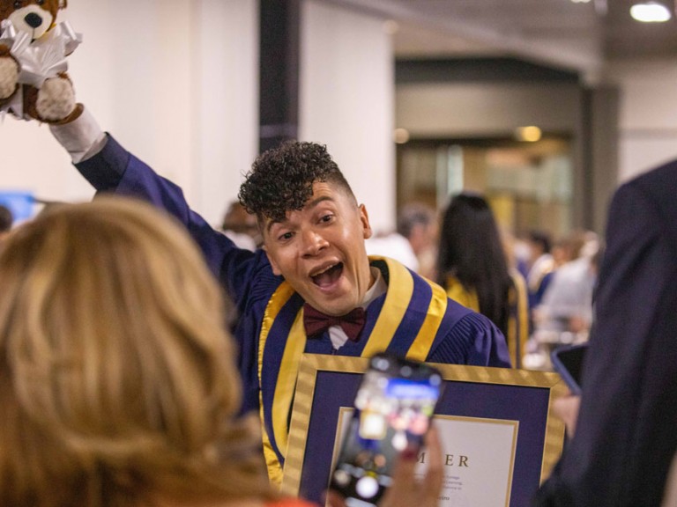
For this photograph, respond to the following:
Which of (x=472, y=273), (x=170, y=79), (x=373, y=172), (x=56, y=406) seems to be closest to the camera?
(x=56, y=406)

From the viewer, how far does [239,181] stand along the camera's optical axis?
8.88 metres

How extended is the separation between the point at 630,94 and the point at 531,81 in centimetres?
181

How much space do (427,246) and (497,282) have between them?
12.3ft

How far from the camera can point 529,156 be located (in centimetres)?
1736

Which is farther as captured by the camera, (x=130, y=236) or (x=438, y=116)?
(x=438, y=116)

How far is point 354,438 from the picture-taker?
59.5 inches

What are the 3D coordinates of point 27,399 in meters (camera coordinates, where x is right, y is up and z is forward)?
(-0.31, -0.15, 1.04)

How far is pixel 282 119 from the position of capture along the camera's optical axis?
27.9ft

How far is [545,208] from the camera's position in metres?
17.9

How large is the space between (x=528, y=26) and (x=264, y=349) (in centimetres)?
1143

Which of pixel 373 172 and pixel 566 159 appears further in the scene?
pixel 566 159

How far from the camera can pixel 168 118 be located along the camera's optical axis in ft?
27.2

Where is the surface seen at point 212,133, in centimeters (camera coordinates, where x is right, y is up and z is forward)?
(-104, 100, 855)

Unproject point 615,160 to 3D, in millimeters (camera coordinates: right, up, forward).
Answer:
(4520, 1516, 16766)

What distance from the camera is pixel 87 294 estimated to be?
3.50ft

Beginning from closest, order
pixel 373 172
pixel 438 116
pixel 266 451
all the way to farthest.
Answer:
pixel 266 451 < pixel 373 172 < pixel 438 116

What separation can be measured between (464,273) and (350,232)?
83.1 inches

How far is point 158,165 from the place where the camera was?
8188 mm

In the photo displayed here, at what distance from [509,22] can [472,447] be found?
11428mm

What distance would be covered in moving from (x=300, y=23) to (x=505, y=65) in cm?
779

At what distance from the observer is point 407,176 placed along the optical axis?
1733cm

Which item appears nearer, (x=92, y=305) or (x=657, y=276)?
(x=92, y=305)
